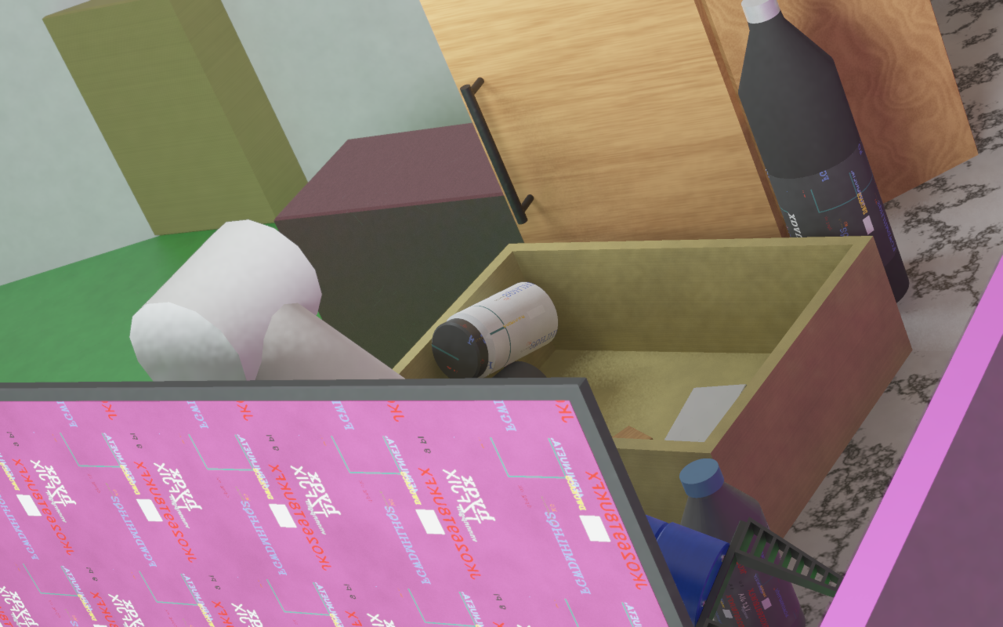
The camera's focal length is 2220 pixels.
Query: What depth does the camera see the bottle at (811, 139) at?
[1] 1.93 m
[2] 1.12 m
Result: 1
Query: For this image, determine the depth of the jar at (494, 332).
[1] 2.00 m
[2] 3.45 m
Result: 1
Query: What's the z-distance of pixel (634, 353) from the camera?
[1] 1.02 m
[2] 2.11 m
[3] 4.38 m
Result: 2
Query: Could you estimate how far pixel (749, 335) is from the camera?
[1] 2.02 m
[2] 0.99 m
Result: 1
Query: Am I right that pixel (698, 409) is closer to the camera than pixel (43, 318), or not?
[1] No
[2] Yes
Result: 2
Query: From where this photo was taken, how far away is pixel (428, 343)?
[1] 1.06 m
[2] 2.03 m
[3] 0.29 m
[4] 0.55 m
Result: 2
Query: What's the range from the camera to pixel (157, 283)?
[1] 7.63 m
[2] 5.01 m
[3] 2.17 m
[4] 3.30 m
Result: 2
